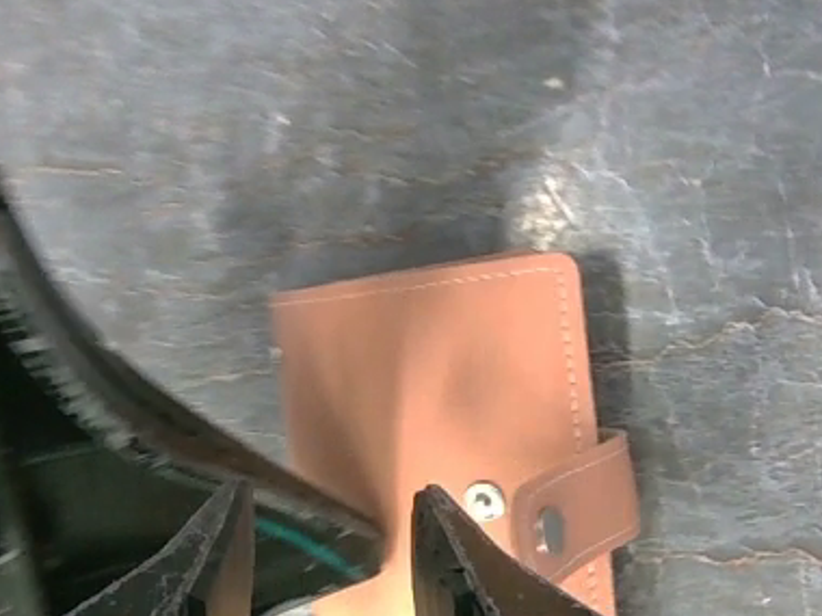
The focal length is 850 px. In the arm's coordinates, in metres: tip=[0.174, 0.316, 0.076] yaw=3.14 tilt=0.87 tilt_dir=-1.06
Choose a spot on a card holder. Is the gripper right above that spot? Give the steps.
Card holder: pixel (444, 392)
Where the gripper would land: (439, 453)
Gap right in the picture ≈ 0.002 m
Gap up in the picture ≈ 0.014 m
Picture right, in the arm's axes = (cos(yaw), sin(yaw)) = (cos(3.14), sin(3.14)) = (-1.000, 0.002)
Picture up, in the arm's axes = (-sin(yaw), cos(yaw)) = (-0.002, -1.000)
Move = gap right × picture right + gap up × picture up = 0.002 × (-1.000, 0.002) + 0.014 × (-0.002, -1.000) = (-0.002, -0.014) m
Goal = tip + move = (0.174, 0.316) + (-0.002, -0.014) = (0.172, 0.302) m
Length of the move = √((-0.002)² + (-0.014)²) = 0.014 m
Lined up (within 0.02 m)? 0.014 < 0.02, so yes
